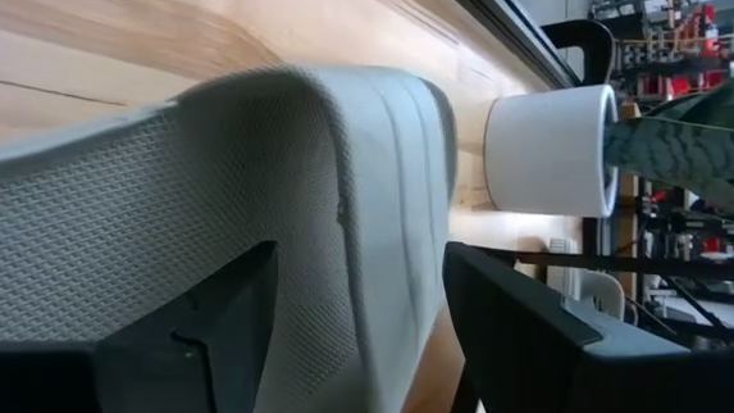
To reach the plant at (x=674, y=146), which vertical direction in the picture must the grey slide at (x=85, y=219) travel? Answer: up
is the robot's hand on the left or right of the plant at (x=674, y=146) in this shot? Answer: left
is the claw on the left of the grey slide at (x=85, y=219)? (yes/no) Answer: no
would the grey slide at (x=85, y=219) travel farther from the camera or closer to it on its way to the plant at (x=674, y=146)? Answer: farther
